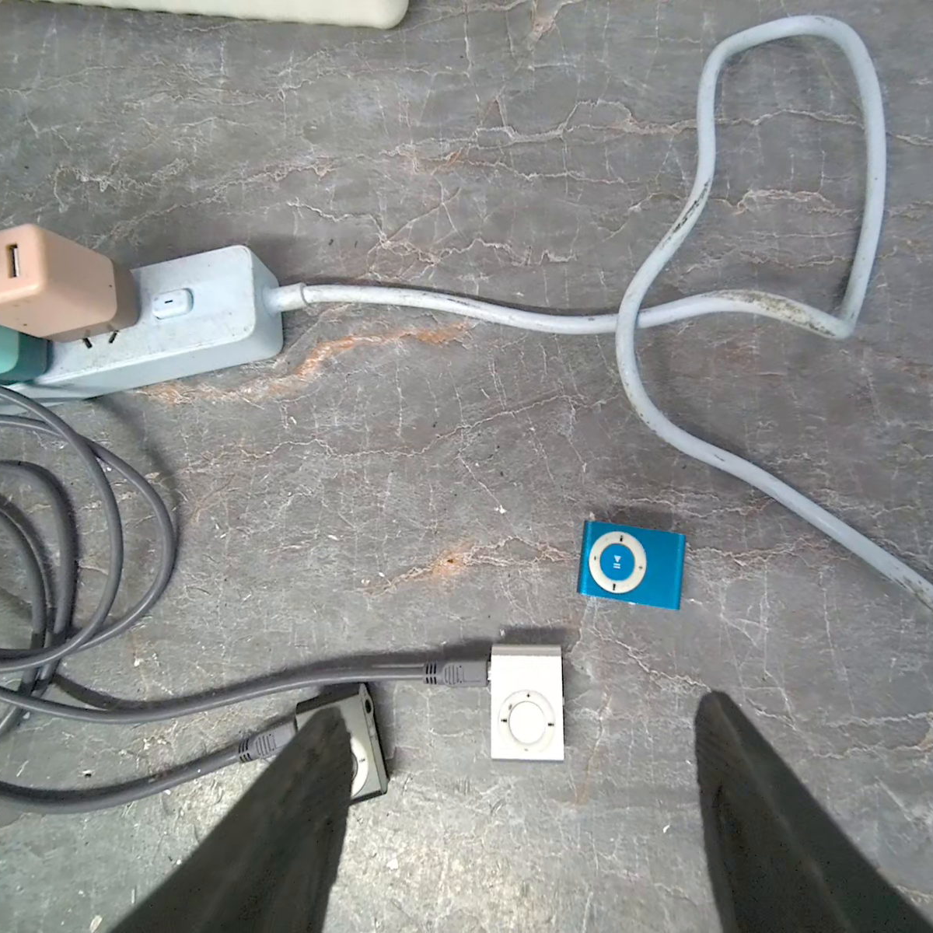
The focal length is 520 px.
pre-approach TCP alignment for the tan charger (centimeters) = left 18 and up 5
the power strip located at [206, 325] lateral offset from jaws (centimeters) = left 14
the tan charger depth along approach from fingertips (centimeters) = 14
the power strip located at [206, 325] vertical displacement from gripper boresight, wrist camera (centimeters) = up 3
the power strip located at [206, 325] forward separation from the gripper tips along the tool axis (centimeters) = 17
